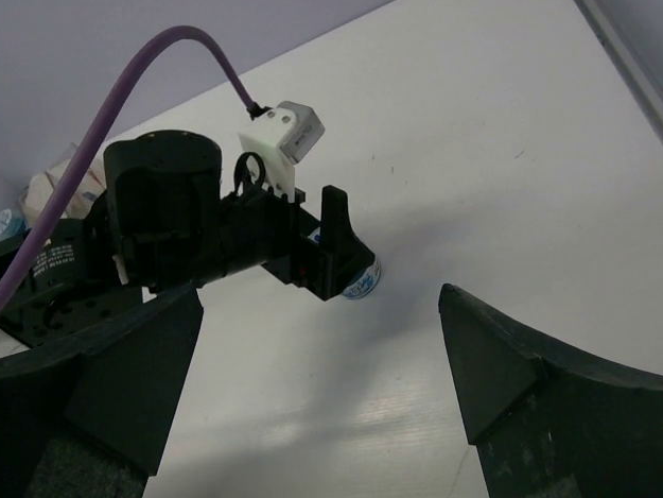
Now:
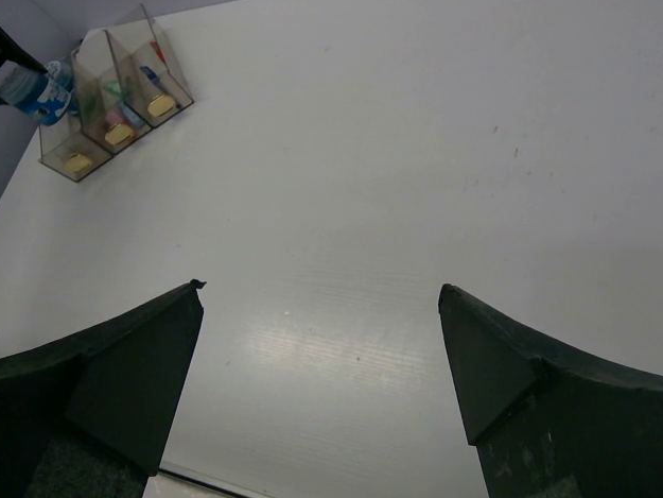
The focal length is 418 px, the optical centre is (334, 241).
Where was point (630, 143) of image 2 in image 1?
[471, 138]
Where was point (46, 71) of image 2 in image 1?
out of view
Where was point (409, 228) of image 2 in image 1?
hidden
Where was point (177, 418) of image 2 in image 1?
[172, 483]
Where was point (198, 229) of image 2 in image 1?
hidden
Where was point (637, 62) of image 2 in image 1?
[459, 79]
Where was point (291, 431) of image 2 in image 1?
[271, 456]
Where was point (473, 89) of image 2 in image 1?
[350, 133]
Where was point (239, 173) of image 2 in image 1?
hidden
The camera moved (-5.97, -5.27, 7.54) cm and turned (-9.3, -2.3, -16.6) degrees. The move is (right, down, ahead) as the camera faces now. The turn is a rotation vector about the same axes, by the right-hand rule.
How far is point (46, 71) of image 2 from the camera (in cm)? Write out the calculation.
Match in image 1: out of view, so can't triangulate
Estimated depth: about 59.4 cm
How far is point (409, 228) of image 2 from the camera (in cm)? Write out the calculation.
Match in image 1: hidden, so can't triangulate
Estimated depth: about 43.7 cm
